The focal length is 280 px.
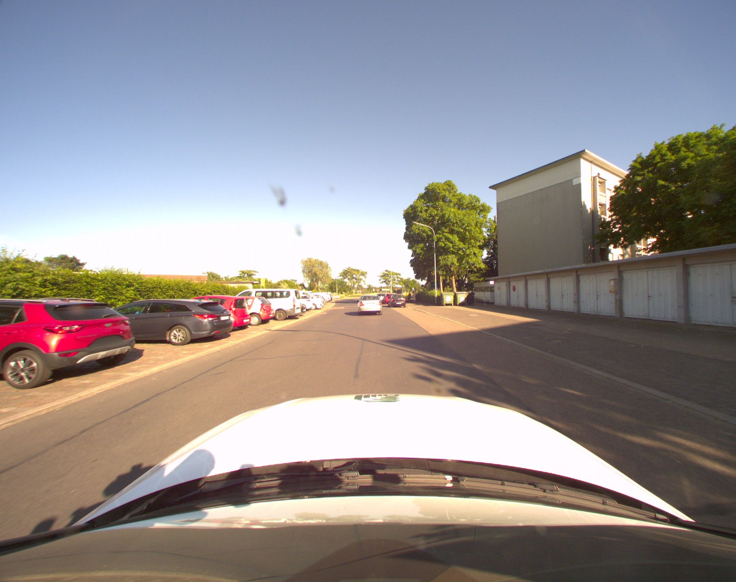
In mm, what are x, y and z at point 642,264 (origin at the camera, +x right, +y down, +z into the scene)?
(12262, -1091, 12537)

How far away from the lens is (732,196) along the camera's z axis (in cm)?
1681

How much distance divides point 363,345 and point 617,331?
8.85 meters

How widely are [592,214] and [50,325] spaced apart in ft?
137

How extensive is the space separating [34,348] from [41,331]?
0.32m

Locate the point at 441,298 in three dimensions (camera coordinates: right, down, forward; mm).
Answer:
(7076, 974, 28499)

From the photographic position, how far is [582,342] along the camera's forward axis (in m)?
7.94

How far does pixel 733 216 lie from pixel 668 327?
60.6 ft

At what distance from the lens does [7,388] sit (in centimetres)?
473

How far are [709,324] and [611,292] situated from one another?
170 inches

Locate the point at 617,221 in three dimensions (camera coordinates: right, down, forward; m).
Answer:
(23.96, -6.57, 27.00)

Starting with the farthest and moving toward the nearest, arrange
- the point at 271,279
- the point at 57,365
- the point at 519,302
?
the point at 271,279 > the point at 519,302 > the point at 57,365

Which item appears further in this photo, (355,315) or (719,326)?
(355,315)

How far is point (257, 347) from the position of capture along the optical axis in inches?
325

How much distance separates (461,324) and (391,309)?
43.7 ft

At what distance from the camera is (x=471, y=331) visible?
1064cm

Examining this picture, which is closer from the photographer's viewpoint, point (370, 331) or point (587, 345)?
point (587, 345)

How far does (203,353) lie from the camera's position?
7700 millimetres

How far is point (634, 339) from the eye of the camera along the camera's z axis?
26.0 ft

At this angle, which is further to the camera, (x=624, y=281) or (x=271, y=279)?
(x=271, y=279)

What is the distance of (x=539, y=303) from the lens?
20.7 meters

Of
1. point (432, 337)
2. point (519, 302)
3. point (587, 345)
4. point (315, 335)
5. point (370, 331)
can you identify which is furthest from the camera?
point (519, 302)

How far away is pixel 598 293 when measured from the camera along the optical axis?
596 inches
